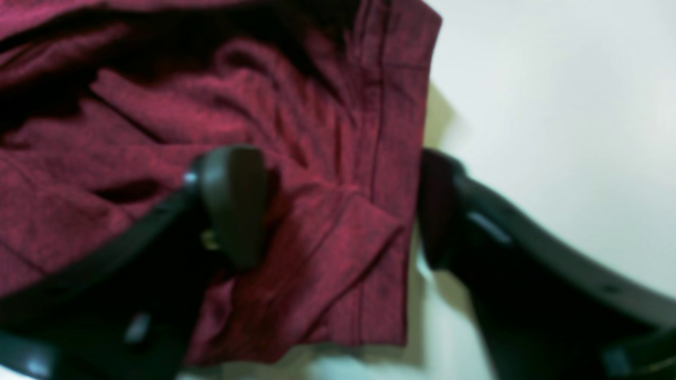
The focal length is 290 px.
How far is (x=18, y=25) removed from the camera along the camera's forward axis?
0.089 metres

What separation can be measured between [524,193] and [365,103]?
75 mm

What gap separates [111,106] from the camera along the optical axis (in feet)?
0.332

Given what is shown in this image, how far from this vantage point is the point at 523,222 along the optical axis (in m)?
0.066

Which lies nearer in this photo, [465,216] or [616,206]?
[465,216]

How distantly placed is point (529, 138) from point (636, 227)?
0.186 ft

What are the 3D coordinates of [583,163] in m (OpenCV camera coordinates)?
(0.098, -0.011, 0.115)

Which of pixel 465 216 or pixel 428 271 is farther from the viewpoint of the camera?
pixel 428 271

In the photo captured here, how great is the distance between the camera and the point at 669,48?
0.113 meters

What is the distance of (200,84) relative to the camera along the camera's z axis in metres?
0.099

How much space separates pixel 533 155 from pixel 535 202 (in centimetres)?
1.9

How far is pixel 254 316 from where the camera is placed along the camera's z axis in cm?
9.2

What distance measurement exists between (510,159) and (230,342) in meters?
0.122

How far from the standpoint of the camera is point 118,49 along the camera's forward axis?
0.096m

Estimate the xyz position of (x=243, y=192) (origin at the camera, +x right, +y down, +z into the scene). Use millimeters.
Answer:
(-27, 1, 81)

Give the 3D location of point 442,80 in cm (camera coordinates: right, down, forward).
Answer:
(4.2, -4.4, 11.6)

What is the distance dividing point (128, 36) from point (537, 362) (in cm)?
14.4

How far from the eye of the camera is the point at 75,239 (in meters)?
0.090

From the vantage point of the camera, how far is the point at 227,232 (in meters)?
0.079

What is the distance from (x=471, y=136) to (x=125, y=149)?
0.126 meters
